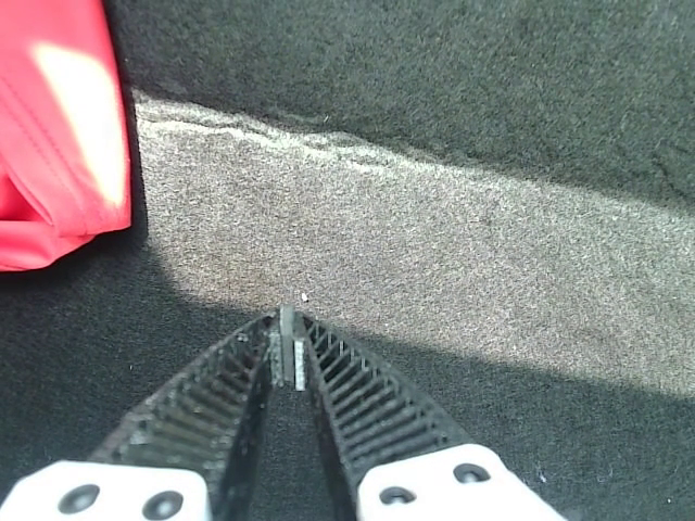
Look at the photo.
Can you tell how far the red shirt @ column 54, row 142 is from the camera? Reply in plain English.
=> Roughly 17.9 cm.
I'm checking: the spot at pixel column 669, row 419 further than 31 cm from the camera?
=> no
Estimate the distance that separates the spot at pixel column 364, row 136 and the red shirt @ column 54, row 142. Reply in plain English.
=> Around 11.5 cm, point to point.
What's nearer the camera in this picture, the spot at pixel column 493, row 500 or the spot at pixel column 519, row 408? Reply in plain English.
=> The spot at pixel column 493, row 500 is nearer the lens.
